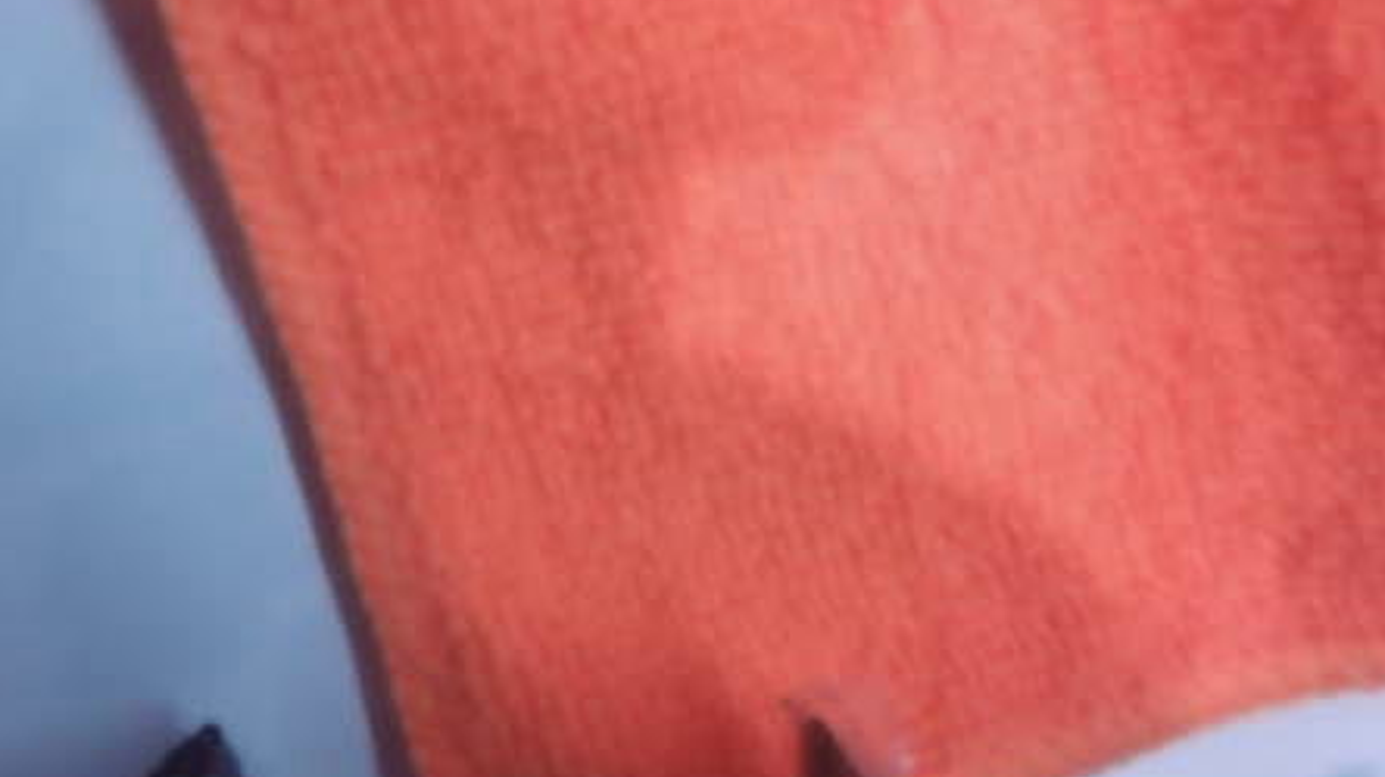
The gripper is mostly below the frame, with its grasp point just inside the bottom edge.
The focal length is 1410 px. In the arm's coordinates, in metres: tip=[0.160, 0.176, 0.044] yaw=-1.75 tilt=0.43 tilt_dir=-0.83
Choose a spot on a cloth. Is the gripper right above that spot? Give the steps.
Cloth: at (890, 141)
Spot straight below the gripper: (503, 671)
Offset right in the image ≈ 0.030 m
Offset up in the image ≈ 0.039 m
Image right, in the arm's axes = (cos(yaw), sin(yaw)) = (cos(-1.75), sin(-1.75)) = (-0.178, -0.984)
Image up, in the arm's axes = (-sin(yaw), cos(yaw)) = (0.984, -0.178)
Move = offset right · image right + offset up · image up = 0.030 · (-0.178, -0.984) + 0.039 · (0.984, -0.178) = (0.033, -0.036) m
Target = tip + move = (0.160, 0.176) + (0.033, -0.036) = (0.193, 0.140) m
Length of the move = √(0.033² + (-0.036)²) = 0.049 m
Lined up (within 0.02 m)? 0.049 ≥ 0.02, so no
